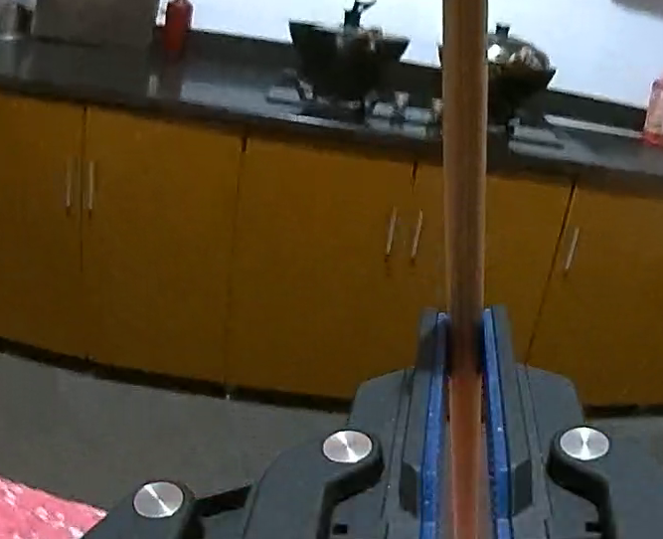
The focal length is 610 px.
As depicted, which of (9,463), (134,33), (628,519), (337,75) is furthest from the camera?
(134,33)

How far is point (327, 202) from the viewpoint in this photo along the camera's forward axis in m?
1.345

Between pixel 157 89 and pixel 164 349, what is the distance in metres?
0.627

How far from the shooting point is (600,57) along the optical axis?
173.1 cm

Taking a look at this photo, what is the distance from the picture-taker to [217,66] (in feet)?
5.354

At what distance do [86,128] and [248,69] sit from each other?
55.1 cm

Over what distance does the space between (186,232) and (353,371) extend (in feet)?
1.736

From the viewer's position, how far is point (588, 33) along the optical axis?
170.0 centimetres

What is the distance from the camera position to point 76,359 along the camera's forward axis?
1584mm

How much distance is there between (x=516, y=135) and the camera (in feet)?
4.680

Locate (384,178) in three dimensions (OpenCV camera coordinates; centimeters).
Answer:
(11.4, -19.7, 132.3)

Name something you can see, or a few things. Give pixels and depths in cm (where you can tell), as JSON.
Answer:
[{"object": "single wooden chopstick", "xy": [464, 222]}, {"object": "base cabinets", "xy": [147, 240], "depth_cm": 138.5}]

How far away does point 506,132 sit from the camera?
4.666 feet

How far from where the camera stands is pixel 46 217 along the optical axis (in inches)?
53.75

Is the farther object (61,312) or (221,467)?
(61,312)

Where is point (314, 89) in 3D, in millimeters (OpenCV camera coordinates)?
(-50, -446, 1501)

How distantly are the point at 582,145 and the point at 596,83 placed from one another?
1.493 ft

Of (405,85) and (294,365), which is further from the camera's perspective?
(405,85)
